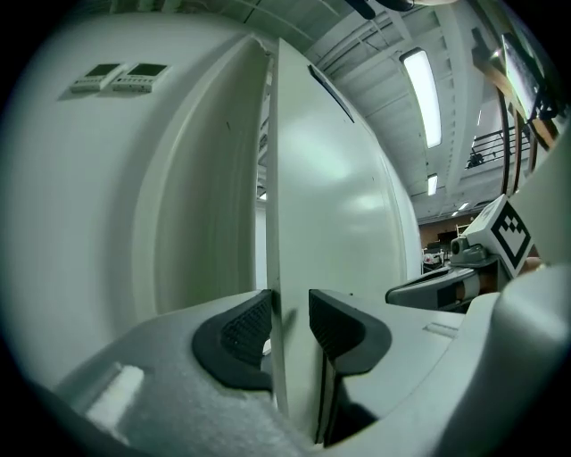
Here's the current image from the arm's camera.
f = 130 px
camera to point (303, 218) distance pls
[millimetres] Roughly is fine. Answer in JSON.
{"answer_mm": 130}

How far is point (303, 264) from where the picture was taken? [millimetres] Roughly is fine. Answer in JSON.
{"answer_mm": 122}

If I'm looking through this camera, how far away is point (286, 226)? [millimetres] Roughly is fine. Answer in JSON.
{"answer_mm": 119}

depth check: point (185, 205) vs point (326, 299), which is farther
Answer in JSON.
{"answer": "point (185, 205)"}

From where the camera is, is point (384, 115) the more distant one compared to point (351, 283)? Answer in JSON.
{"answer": true}

How far is point (326, 299) away from point (286, 226)? [millimetres] Roughly is fine. Answer in JSON.
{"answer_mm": 67}

